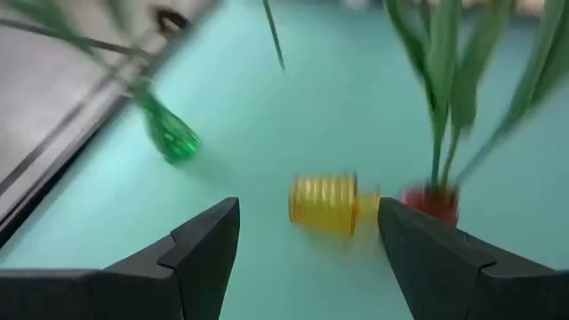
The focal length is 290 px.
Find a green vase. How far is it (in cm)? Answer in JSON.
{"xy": [174, 138], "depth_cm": 41.7}
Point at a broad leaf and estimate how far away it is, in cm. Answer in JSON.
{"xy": [478, 58], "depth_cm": 17.4}
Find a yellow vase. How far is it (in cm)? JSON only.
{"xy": [331, 207], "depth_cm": 29.1}
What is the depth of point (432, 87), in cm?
16.9
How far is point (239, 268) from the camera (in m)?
0.36
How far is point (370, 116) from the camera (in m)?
0.46
